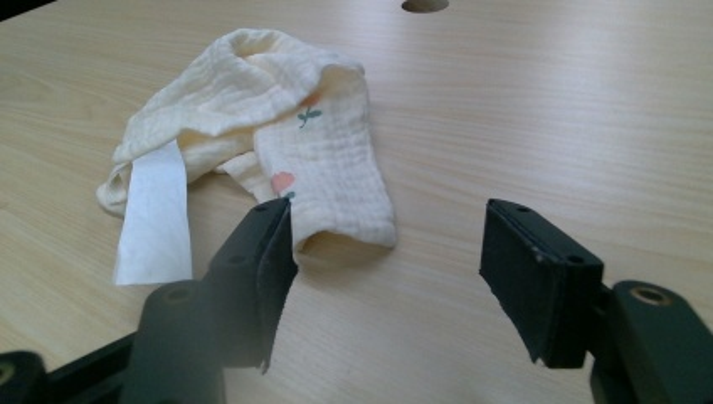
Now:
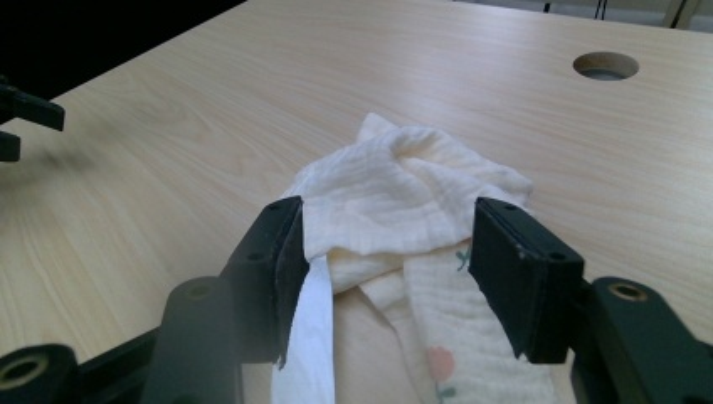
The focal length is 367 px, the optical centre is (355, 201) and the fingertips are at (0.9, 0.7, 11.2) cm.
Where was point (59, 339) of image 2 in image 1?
out of view
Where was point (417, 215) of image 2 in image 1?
[263, 99]
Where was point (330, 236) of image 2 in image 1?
[180, 125]
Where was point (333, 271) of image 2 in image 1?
[186, 154]
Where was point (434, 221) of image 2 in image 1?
[278, 95]
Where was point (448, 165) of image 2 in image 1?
[284, 53]
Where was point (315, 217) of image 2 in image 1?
[166, 120]
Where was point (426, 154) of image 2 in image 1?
[267, 51]
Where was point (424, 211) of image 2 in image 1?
[269, 94]
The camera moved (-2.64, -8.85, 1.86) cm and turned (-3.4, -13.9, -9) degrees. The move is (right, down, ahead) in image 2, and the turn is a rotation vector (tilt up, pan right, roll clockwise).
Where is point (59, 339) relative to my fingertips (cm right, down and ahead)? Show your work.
Match in image 1: out of view, so can't triangulate
Depth ≈ 22.9 cm
Right of the camera ≈ -18.7 cm
Down from the camera ≈ 8.7 cm
From the fingertips = (right, down, depth) - fingertips = (-18.7, 8.7, 22.9) - (0.9, 0.7, 11.2) = (-19.6, 8.0, 11.7) cm
Is that point where the fingertips would close? no
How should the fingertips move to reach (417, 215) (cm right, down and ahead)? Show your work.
Match in image 1: (263, 99)
Lens distortion: small
With the camera's turn undone = (263, 99) rotated by (3.4, 13.9, 9) degrees = (371, 72)
Disparity in y = 72 - 215 = -143 px
Pixels from centre = 72 - 201 = -129 px
Depth = (focal length × move down - pixels from centre × move ahead) / disparity = (367 × (-8.85) - (-129) × 1.86) / (-143) = (-3247.95 - (-239.94)) / (-143) = -3008.01 / (-143) = 21.0 cm
Right of the camera = (x - centre x) × depth / focal length = (417 - 355) × 21.0 / 367 = 3.5 cm
Down from the camera = (y - centre y) × depth / focal length = (215 - 201) × 21.0 / 367 = 0.8 cm
From the fingertips = (right, down, depth) - fingertips = (3.5, 0.8, 21.0) - (0.9, 0.7, 11.2) = (2.6, 0.1, 9.8) cm
Is that point where the fingertips would close? no
